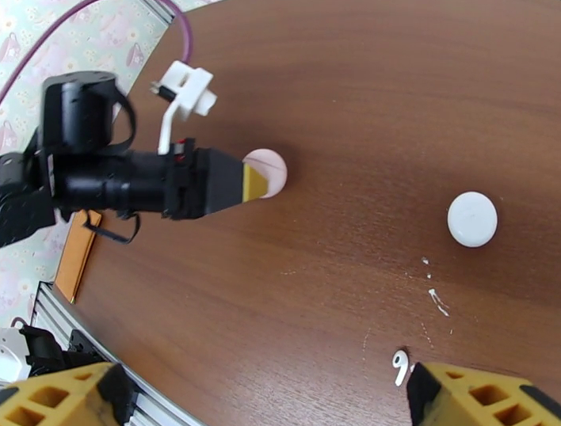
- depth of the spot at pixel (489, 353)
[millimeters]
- 225 mm
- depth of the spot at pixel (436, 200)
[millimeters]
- 295 mm
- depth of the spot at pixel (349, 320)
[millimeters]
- 295 mm
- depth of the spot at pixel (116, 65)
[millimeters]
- 666 mm
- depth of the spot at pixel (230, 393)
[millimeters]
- 318 mm
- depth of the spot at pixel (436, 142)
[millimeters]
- 311 mm
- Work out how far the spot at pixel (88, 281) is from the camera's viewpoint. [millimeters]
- 489 mm
